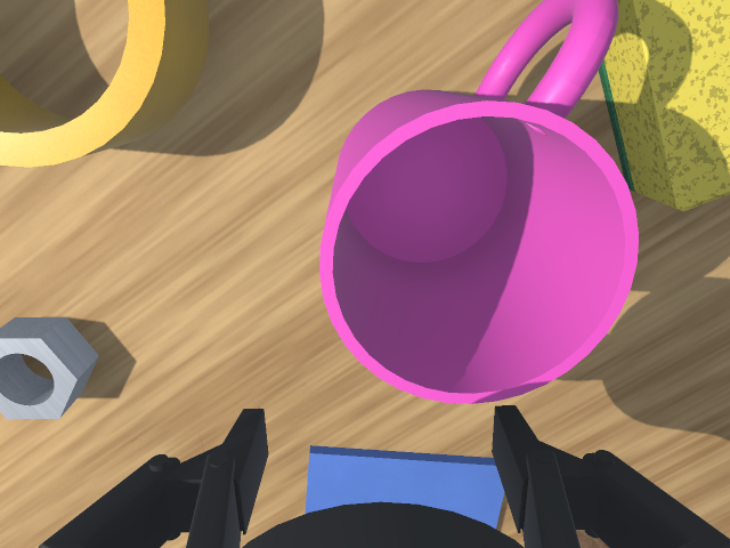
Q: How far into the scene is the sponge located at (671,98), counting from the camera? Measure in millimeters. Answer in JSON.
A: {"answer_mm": 168}
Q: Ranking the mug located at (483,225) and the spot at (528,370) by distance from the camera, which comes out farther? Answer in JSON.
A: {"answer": "mug located at (483,225)"}
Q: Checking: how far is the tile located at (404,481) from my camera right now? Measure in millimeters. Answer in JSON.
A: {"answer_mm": 260}
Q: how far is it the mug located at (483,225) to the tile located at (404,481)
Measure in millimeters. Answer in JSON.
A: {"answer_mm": 132}
